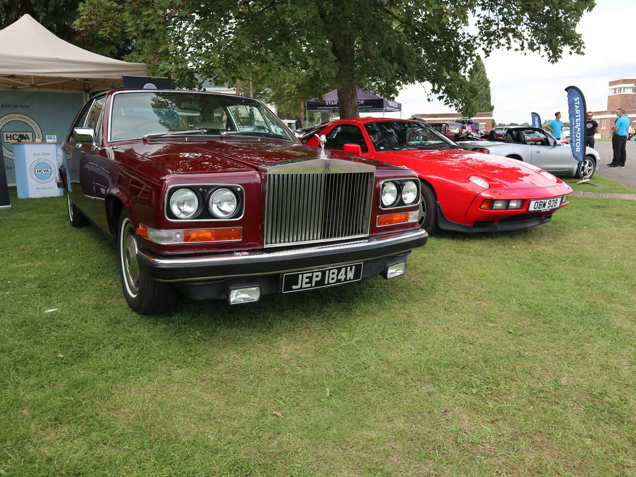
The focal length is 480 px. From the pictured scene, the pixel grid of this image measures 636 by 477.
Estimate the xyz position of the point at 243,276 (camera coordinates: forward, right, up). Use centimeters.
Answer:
(280, -44, -22)

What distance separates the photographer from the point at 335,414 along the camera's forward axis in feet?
7.47

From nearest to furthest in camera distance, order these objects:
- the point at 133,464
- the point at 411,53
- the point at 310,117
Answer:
the point at 133,464, the point at 411,53, the point at 310,117

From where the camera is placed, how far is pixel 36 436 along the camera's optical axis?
2.07 m

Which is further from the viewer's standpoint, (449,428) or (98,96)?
(98,96)

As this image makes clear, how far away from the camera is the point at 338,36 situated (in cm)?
965

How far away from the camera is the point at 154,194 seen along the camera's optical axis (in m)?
2.67

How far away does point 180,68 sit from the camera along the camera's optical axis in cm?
782

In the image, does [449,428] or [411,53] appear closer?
[449,428]

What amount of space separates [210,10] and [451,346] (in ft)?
24.3

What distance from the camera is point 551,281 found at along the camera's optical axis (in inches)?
164

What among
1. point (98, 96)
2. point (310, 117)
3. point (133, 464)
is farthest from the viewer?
point (310, 117)

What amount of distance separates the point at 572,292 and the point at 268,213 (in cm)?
263

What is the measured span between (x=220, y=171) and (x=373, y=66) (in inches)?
291

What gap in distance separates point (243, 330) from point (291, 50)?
6.29 metres

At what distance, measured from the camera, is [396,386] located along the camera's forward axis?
2.53 meters

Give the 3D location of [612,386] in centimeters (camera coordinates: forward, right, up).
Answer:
(252, 155, -78)

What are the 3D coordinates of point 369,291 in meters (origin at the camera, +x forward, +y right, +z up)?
(3.93, 0.43, -0.44)

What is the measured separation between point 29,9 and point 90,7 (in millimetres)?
5619

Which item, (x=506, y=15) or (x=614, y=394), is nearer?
(x=614, y=394)

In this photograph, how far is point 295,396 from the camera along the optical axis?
7.98 feet

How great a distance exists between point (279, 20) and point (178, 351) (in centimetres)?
763

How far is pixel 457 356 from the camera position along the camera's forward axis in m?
2.85
